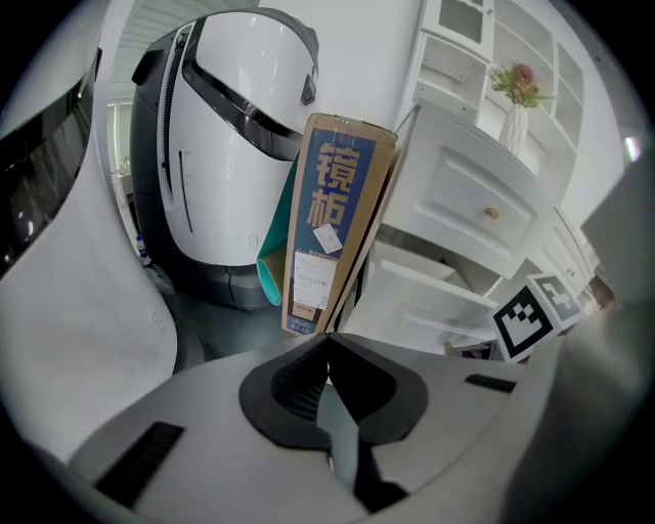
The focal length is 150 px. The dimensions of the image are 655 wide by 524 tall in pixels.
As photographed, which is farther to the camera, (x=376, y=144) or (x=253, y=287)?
(x=253, y=287)

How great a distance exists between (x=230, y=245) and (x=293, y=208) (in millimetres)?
263

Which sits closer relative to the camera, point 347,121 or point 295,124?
point 347,121

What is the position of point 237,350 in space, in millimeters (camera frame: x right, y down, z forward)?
(-333, 338, 483)

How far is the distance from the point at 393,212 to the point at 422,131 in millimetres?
147

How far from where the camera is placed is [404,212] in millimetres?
260

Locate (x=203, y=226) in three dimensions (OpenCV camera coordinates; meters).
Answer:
(-0.357, -0.096, 0.372)

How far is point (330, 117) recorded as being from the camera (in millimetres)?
198

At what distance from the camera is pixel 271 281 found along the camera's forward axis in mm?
437

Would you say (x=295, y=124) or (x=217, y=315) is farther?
(x=217, y=315)

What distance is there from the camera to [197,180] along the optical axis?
300mm

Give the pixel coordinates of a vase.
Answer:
[516,119]

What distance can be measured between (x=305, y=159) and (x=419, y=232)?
0.248 metres

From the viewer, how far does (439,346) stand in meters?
0.229

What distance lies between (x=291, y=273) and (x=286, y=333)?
0.325m

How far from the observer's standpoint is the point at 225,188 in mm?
332

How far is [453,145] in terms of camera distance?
17.6 cm

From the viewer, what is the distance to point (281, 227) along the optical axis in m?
0.394
